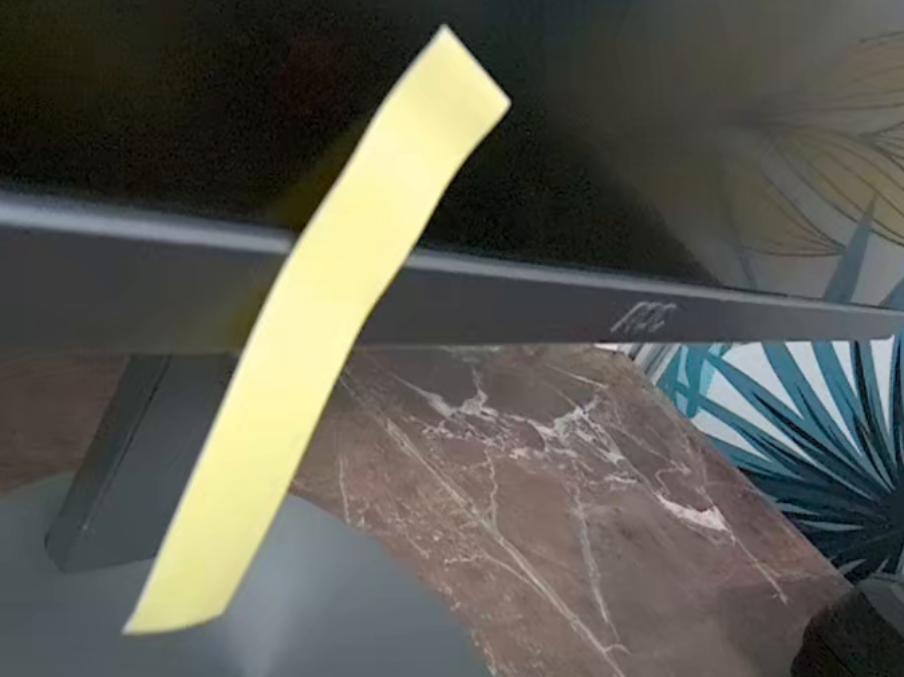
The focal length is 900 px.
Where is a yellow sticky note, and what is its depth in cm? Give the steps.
Position in the image: (445, 106)
Opposite edges: (144, 632), (470, 52)
Span in pixels = √((470 − 144)² + (632 − 52)²) = 665 px
Actual span ≈ 7.5 cm
Depth = focal length × actual span / span in pixels = 900 × 7.5 / 665 = 10.2 cm
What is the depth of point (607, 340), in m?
0.19
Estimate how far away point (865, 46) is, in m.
0.18
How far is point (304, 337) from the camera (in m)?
0.11
